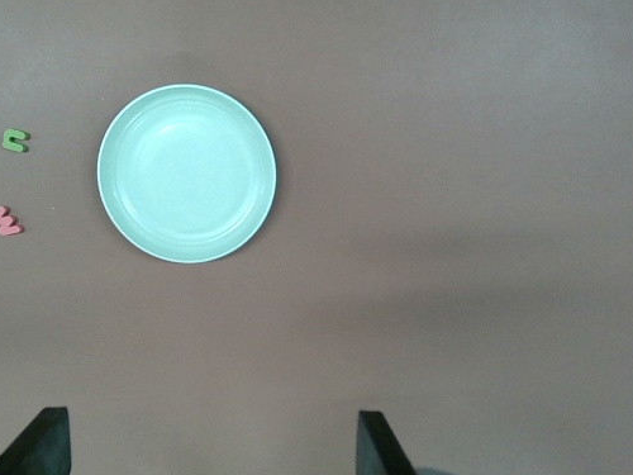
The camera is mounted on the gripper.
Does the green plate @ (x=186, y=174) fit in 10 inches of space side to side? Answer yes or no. yes
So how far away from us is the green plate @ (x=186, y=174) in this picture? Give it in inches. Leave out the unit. 22.3
